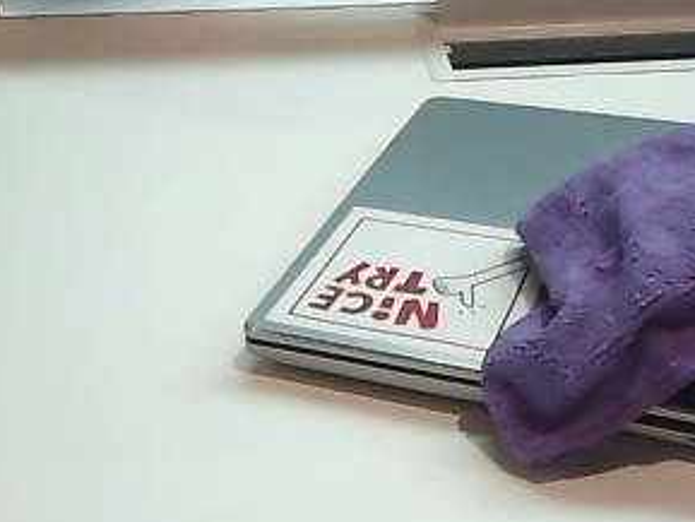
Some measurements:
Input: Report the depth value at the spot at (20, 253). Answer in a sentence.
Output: Relative to the camera, the spot at (20, 253) sits at a depth of 49.1 cm.
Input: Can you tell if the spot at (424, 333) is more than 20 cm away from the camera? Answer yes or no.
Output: Yes
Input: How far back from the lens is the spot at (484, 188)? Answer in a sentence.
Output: The camera is separated from the spot at (484, 188) by 48.5 cm.
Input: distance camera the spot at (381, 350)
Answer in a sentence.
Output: The distance from the camera to the spot at (381, 350) comes out to 38.0 cm.
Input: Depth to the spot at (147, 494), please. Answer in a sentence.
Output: The distance from the camera to the spot at (147, 494) comes out to 35.1 cm.
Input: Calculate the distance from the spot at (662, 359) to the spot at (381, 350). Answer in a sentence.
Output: The distance separating the spot at (662, 359) and the spot at (381, 350) is roughly 9.7 cm.
